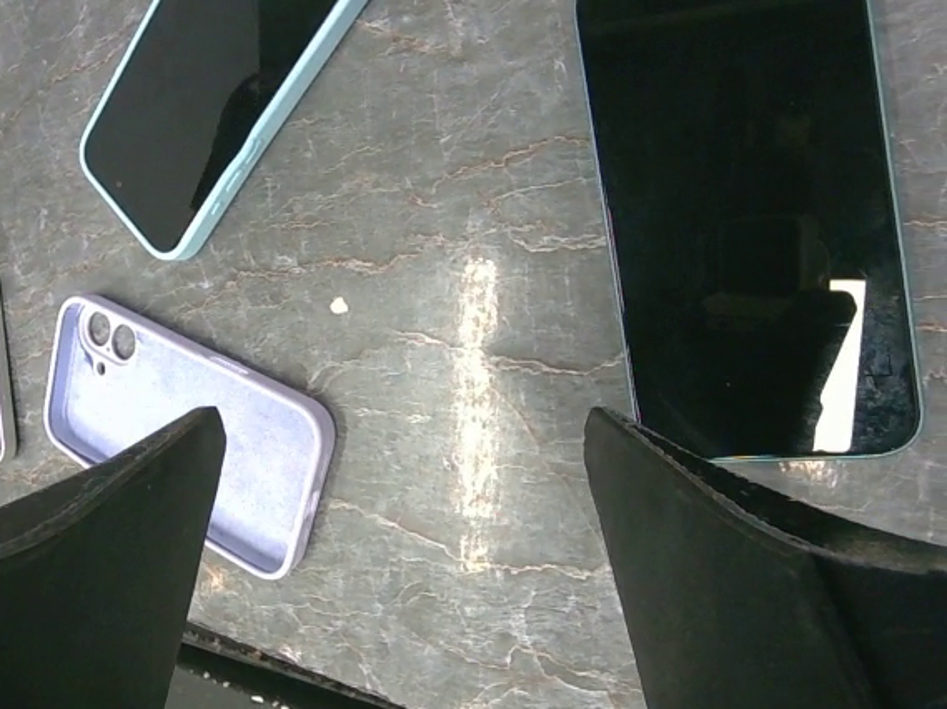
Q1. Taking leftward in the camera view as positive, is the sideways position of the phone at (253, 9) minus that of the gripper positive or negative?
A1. positive

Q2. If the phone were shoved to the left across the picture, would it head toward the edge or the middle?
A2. the edge

